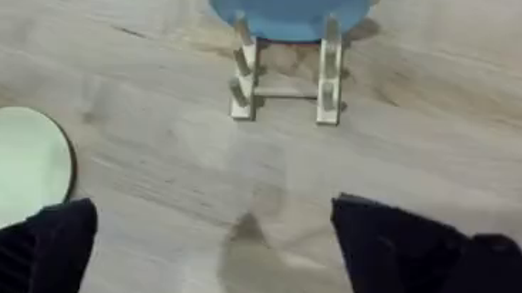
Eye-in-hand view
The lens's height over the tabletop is 42.3 cm.
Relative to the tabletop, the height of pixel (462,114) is 0.0 cm.
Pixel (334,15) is 5.2 cm above the tabletop.
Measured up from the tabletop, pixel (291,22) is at 3.6 cm.
